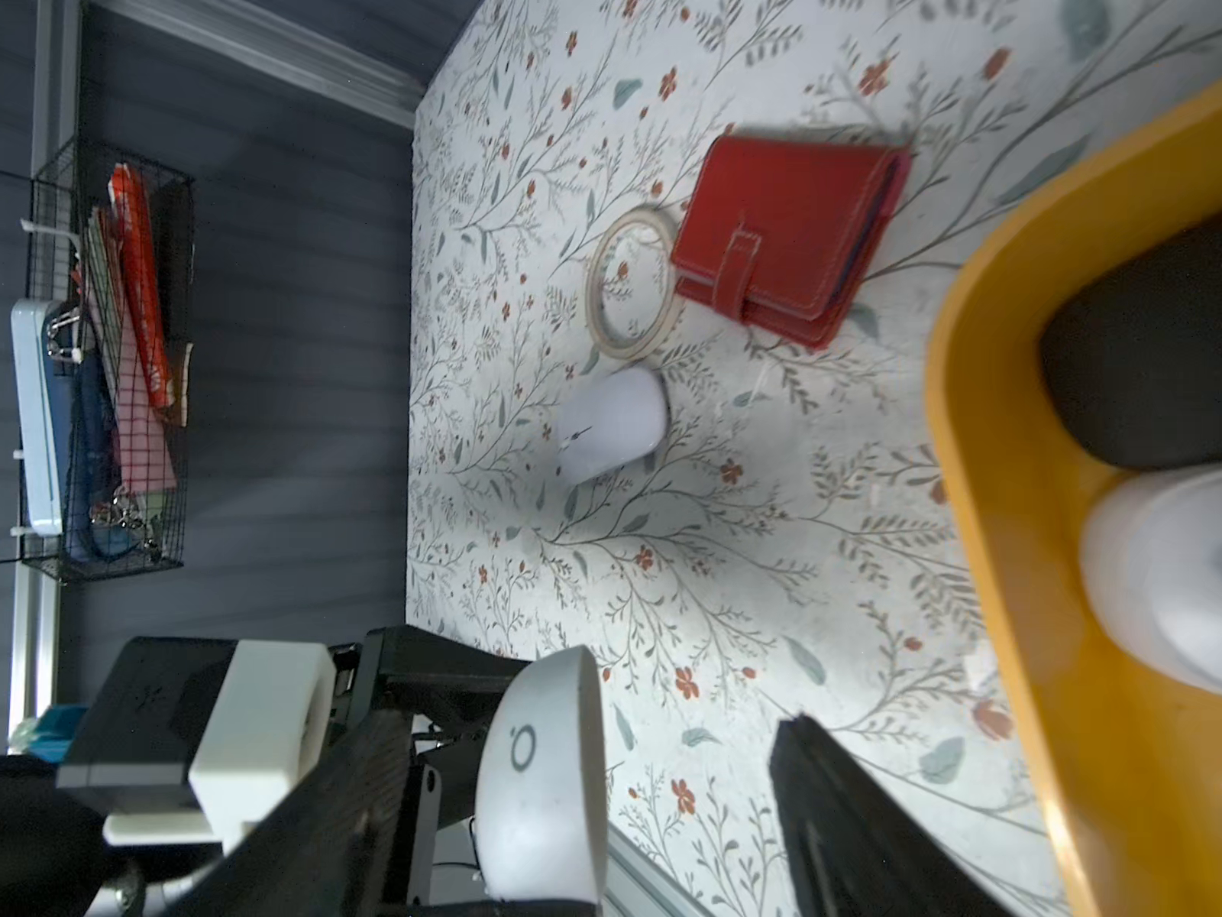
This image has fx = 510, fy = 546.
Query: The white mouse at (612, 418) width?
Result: 5.9 centimetres
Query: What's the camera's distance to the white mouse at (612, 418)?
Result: 33.3 centimetres
